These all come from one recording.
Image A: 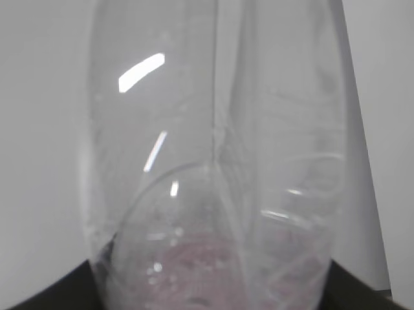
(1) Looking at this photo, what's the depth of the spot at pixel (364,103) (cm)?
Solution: I'd say 37.2 centimeters.
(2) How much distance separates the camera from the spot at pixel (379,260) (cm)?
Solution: 32.9 centimeters or so.
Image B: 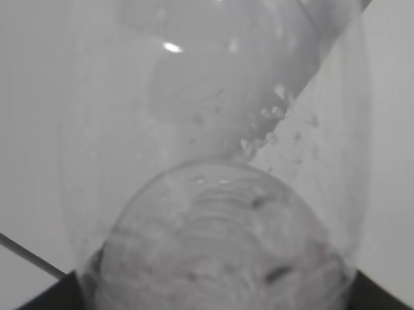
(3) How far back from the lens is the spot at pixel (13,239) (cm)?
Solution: The depth is 29.2 centimeters.
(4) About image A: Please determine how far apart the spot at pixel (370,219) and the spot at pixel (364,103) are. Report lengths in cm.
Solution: My estimate is 13.1 centimeters.
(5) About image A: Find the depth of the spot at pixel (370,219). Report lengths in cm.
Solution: The camera is 34.0 centimeters from the spot at pixel (370,219).
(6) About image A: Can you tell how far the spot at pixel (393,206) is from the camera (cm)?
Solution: 32.3 centimeters, roughly.
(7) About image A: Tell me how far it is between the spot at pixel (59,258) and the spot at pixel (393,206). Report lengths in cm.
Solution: About 33.2 centimeters.
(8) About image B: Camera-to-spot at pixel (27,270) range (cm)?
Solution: 30.0 centimeters or so.
